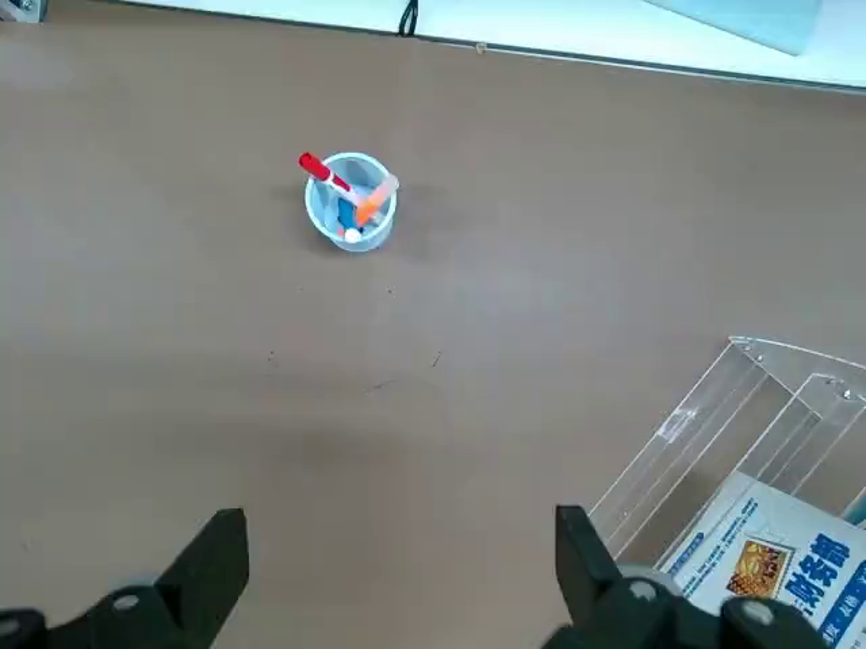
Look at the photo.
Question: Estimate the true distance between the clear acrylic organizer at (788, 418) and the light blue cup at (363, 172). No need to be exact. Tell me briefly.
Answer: Just about 0.59 meters.

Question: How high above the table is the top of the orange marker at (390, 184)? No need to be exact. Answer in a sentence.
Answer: It reaches 0.10 meters.

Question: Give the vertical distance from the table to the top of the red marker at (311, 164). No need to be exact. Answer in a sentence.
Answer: Its top is 0.12 meters up.

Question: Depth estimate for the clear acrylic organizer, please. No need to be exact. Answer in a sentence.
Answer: It's about 0.64 meters away.

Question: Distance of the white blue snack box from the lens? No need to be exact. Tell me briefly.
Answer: Roughly 0.49 meters.

